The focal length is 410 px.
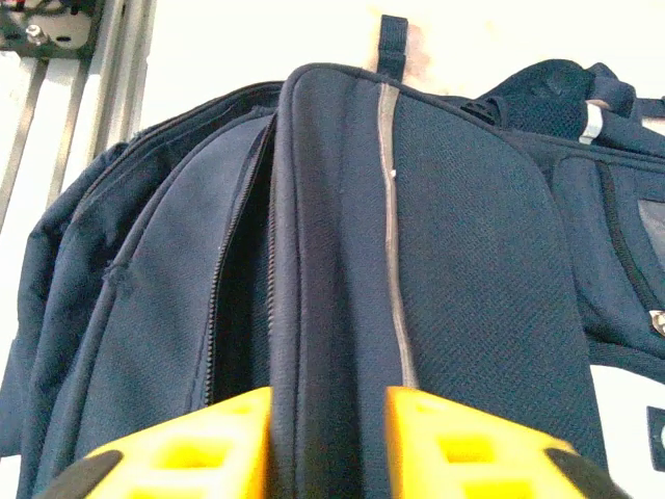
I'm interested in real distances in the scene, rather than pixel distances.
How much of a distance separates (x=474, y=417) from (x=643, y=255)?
7.85 inches

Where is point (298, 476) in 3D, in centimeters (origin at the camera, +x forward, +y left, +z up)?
(7.5, 0.6, -4.1)

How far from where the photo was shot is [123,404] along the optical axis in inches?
5.28

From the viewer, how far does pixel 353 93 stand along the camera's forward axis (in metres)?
0.18

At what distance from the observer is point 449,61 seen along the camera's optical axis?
36.4 cm

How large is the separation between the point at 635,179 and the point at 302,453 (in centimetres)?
26.1

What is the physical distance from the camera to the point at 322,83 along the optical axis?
164mm

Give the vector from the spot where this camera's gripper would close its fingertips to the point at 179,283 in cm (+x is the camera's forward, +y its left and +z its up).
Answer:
(6.1, 5.9, 2.4)

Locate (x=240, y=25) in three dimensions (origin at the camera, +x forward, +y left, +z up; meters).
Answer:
(0.352, 0.080, 0.198)

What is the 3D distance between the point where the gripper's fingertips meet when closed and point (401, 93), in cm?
15.1

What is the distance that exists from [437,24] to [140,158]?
31.9 cm

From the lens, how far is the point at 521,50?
382 mm

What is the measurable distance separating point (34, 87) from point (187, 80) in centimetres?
10.9

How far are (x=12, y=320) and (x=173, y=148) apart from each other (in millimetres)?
139

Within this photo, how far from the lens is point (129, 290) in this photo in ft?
0.49

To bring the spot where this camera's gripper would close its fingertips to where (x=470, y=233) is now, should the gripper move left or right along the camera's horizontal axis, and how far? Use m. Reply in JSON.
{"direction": "right", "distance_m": 0.055}

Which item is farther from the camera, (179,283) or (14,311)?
(14,311)

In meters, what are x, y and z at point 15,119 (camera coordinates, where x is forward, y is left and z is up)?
(0.287, 0.225, 0.096)

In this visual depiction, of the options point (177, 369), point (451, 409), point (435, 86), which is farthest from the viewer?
point (435, 86)

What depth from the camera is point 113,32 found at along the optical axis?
33.3 centimetres

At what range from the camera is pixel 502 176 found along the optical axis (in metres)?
0.19

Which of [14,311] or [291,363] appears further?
[14,311]

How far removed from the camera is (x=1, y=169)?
26.9 centimetres

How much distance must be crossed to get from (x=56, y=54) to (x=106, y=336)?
28.3cm

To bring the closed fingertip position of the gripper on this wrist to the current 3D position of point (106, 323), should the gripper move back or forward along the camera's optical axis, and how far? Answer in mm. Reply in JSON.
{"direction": "forward", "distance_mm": 51}

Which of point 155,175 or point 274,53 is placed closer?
point 155,175

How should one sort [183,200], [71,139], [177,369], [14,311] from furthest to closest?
[71,139] → [14,311] → [183,200] → [177,369]
